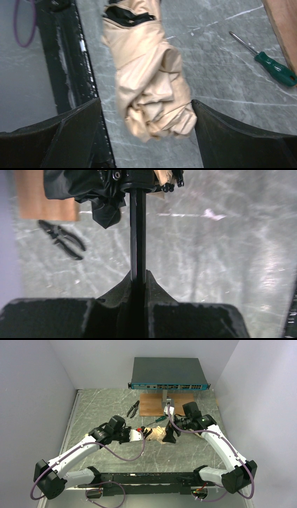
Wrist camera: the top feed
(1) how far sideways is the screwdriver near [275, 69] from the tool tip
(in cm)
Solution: right by 24.6cm
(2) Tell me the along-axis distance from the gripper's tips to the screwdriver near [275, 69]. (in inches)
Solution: around 5.0in
